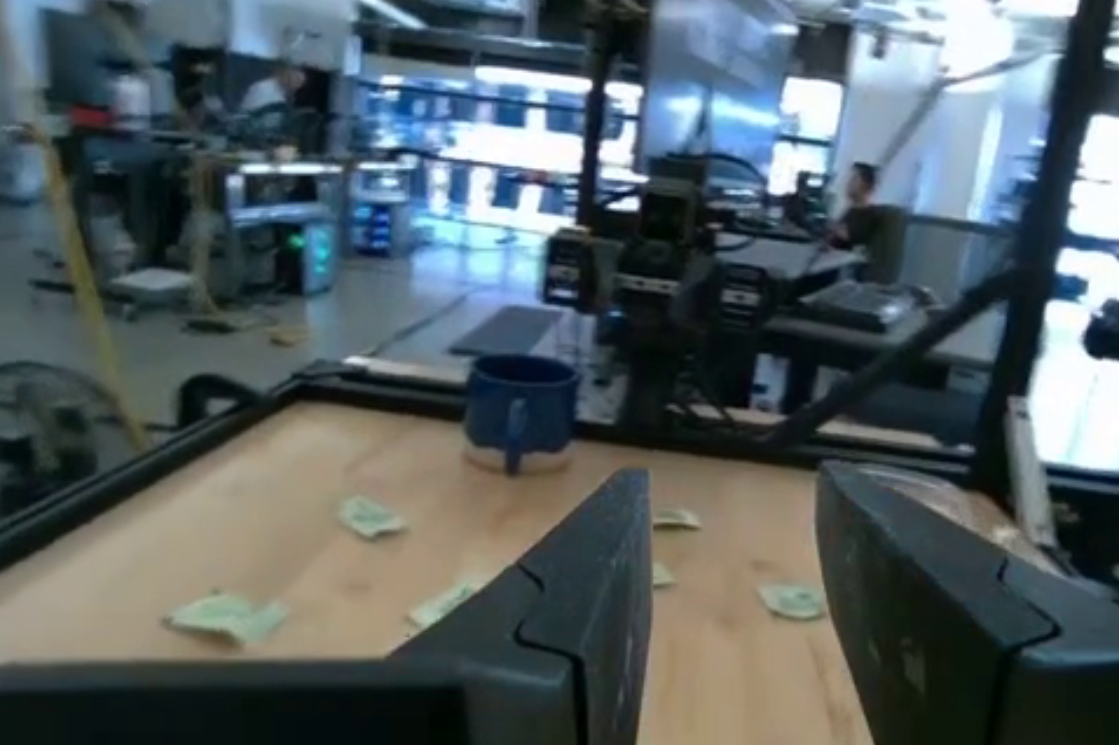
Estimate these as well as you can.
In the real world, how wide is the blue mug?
0.097 metres

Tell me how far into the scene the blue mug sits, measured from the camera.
0.649 metres

